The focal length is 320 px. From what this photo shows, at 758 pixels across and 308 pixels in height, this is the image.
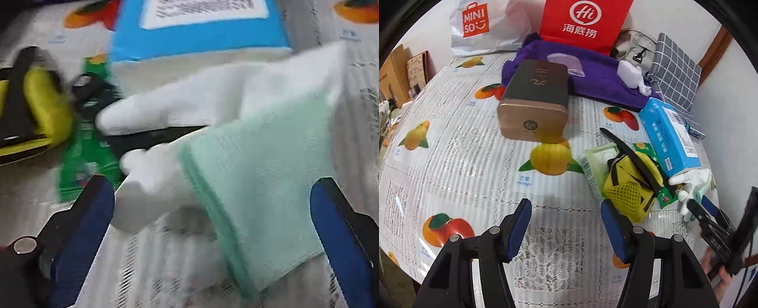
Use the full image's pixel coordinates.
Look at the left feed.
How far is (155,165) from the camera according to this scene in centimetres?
12.9

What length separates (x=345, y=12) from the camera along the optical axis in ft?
0.714

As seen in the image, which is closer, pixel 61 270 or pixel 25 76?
pixel 61 270

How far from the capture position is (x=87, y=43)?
0.252 m

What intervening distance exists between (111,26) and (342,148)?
209mm

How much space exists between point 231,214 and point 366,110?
4.43 inches

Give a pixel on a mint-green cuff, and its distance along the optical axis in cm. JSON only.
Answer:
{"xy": [248, 159], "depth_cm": 11.9}

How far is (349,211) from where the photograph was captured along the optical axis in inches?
3.43

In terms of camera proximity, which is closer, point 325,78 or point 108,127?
point 325,78

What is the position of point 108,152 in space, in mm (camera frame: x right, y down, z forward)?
(-44, 0, 176)

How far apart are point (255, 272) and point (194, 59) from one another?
97 mm

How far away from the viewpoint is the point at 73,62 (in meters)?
0.241

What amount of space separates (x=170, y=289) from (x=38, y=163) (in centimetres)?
11.3

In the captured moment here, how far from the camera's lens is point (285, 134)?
0.122 m

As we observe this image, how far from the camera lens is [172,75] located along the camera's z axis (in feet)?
0.496

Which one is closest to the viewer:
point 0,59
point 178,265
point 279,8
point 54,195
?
point 178,265

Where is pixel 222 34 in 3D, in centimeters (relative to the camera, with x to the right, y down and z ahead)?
(1.5, -5.5, 14.2)

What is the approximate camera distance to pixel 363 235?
0.253 feet
